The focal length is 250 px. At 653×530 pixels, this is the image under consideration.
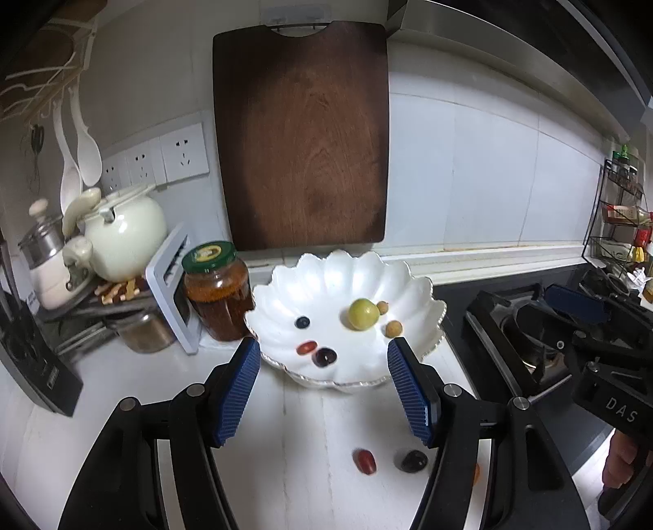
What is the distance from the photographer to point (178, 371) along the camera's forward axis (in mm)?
329

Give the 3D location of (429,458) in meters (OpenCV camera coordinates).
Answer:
(0.120, 0.206, 0.212)

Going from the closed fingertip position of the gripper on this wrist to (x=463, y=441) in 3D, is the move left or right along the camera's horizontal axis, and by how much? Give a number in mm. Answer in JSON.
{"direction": "right", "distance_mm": 38}

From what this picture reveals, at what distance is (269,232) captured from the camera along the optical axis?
415 mm

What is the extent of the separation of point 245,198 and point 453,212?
0.399 meters

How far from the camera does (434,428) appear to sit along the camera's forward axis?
63 millimetres

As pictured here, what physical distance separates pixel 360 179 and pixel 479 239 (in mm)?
332

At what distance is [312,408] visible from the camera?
0.285 m

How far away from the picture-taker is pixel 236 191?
369 millimetres

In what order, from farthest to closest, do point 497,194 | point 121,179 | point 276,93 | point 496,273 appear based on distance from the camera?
point 496,273, point 497,194, point 121,179, point 276,93

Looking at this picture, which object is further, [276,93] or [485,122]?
[485,122]

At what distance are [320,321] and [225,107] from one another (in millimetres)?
372

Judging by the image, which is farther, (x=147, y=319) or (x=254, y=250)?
(x=254, y=250)

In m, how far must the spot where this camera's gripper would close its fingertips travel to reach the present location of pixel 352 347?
0.238

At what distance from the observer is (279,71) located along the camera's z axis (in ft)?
0.886

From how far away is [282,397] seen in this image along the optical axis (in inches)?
11.80

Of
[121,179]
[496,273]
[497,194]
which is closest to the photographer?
[121,179]

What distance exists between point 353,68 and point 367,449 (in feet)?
1.665

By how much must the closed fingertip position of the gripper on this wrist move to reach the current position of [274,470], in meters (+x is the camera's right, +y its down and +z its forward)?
(-0.054, 0.181, 0.084)

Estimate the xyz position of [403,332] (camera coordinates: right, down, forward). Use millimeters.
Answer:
(123, 85, 366)

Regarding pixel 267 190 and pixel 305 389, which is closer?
pixel 305 389

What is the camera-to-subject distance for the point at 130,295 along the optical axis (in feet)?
0.921

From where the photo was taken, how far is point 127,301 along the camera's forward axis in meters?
0.275

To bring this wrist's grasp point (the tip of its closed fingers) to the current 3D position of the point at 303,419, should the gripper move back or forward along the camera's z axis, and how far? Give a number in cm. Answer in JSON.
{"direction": "forward", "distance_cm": 14.1}

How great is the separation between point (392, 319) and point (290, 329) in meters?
0.163

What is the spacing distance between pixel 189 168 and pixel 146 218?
0.117 metres

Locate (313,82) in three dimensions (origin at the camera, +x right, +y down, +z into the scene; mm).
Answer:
(-15, -283, 286)
